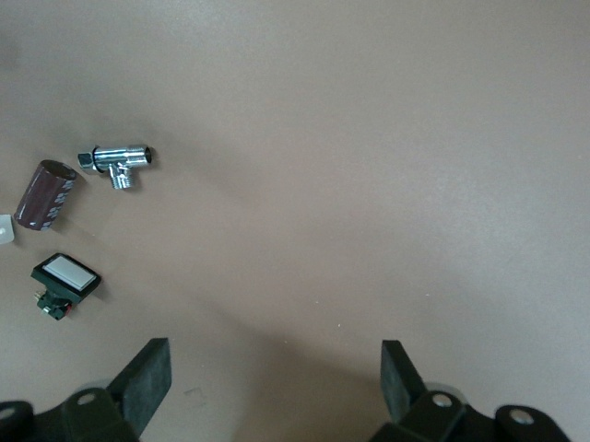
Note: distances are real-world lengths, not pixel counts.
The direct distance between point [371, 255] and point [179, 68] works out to 246 mm.
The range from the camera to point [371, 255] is 353 mm.
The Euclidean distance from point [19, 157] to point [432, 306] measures 426 mm.
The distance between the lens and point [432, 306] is 367 mm.
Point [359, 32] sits 298 mm from the camera.
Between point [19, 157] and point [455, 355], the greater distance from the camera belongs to point [455, 355].
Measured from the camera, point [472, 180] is 331 mm away.
